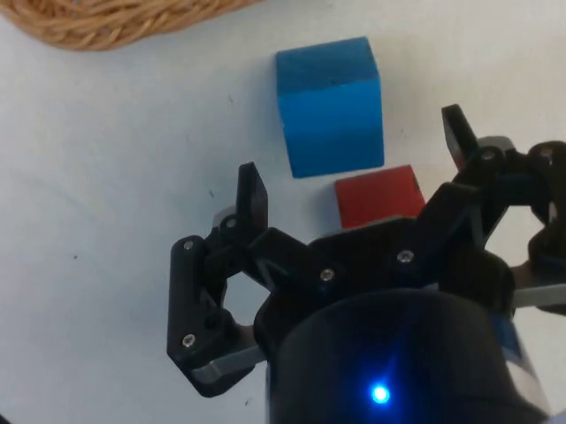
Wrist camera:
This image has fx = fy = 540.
[request] gripper aperture needed for the blue block, in centimetres? Round it. Spell it out.
[reply] Five centimetres.
[request] Identify whichever of the blue block and the cube at (376, 196) lies farther from the camera.
[reply] The cube.
[request] Along its longest axis, how long is the blue block, in centimetres? Round it. Spell it out.
[reply] Seven centimetres.
